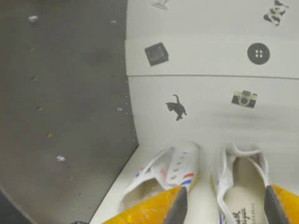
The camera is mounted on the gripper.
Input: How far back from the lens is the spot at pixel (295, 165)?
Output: 274 millimeters
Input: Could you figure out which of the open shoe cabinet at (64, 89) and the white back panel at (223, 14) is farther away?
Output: the white back panel
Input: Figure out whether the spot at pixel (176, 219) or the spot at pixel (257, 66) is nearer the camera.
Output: the spot at pixel (176, 219)
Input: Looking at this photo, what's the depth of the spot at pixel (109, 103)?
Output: 318 millimeters
